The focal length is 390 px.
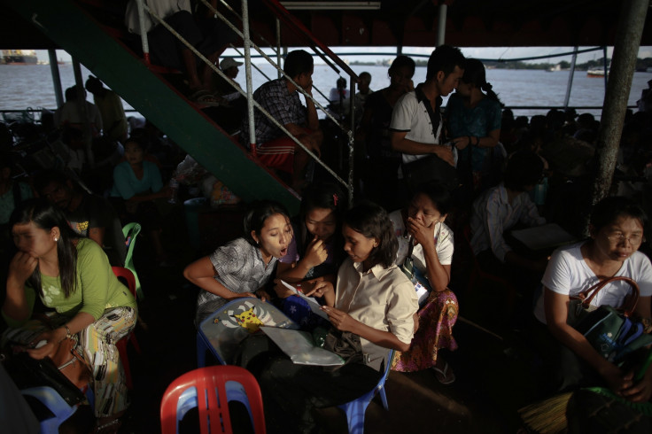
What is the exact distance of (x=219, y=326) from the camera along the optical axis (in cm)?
227

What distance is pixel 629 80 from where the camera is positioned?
9.43ft

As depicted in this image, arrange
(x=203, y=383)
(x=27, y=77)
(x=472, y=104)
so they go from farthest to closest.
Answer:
1. (x=27, y=77)
2. (x=472, y=104)
3. (x=203, y=383)

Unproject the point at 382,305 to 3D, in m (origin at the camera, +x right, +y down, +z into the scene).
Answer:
(0.32, 0.50, 2.24)

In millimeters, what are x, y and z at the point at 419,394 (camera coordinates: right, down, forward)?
(643, 1221, 2713)

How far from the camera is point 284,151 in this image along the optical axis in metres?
3.75

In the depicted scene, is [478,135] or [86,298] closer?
[86,298]

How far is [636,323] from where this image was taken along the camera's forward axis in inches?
83.4

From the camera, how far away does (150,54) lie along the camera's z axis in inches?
142

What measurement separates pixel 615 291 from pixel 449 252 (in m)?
0.97

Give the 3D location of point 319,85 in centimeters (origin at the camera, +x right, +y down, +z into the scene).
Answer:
(-33, -658, 1973)

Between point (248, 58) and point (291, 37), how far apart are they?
605 centimetres

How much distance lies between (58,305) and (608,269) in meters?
3.29

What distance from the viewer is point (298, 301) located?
8.29ft

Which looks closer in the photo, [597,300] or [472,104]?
[597,300]

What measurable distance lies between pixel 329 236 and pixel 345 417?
1.17 meters

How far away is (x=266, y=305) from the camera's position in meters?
2.41

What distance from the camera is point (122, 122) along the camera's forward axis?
8.22 metres

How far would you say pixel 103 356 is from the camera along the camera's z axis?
7.62 feet

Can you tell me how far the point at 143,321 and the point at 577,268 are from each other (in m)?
3.38

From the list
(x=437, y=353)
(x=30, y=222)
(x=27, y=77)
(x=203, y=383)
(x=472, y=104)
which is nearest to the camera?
(x=203, y=383)

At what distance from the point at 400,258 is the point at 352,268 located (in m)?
0.52

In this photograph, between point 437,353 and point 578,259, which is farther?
point 437,353
